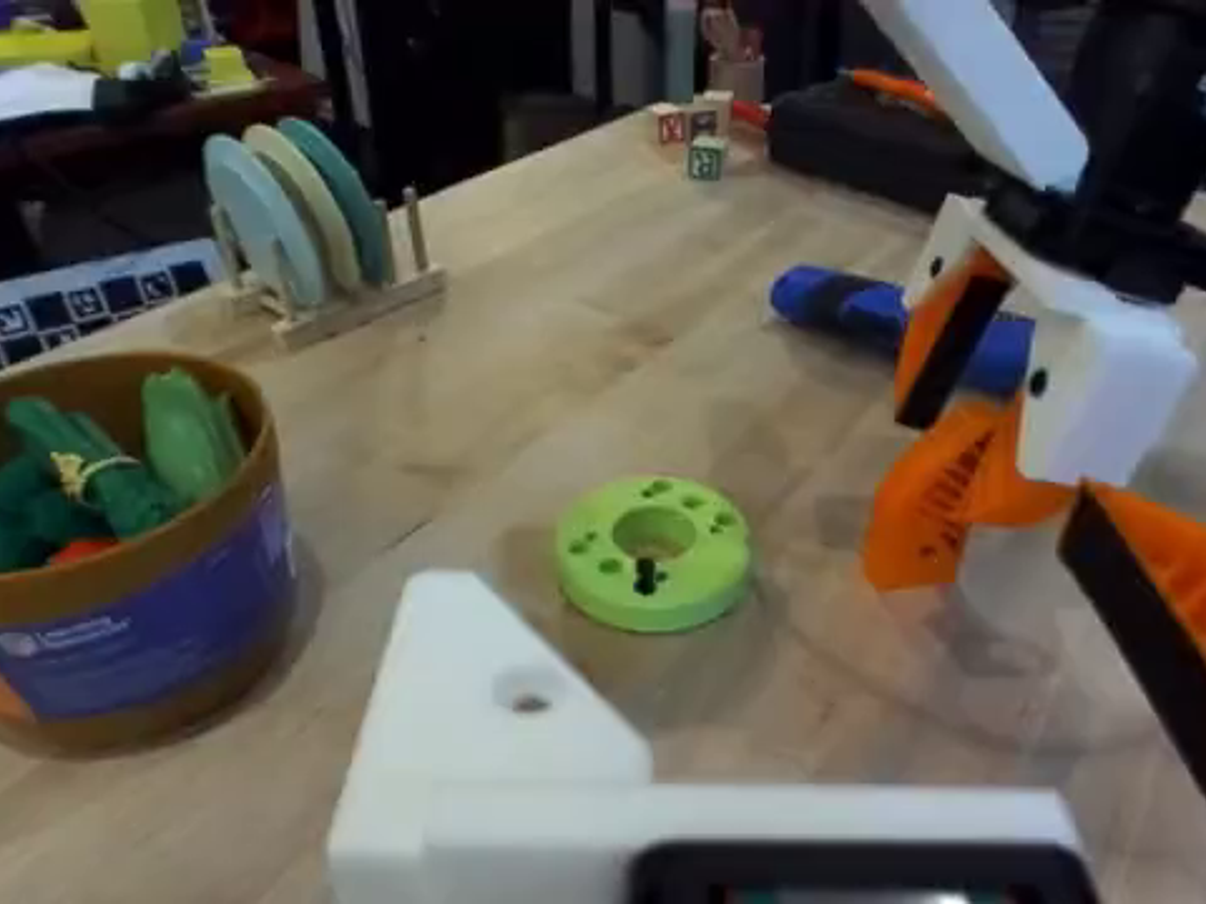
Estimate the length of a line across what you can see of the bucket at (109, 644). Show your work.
Actual size ~ 15.4 cm
Edge pixels: (45, 368), (99, 749)
Apparent size = sqrt((99 - 45)**2 + (749 - 368)**2) = 385 px
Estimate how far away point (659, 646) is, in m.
0.383
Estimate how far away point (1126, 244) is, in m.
0.287
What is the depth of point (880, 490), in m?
0.393
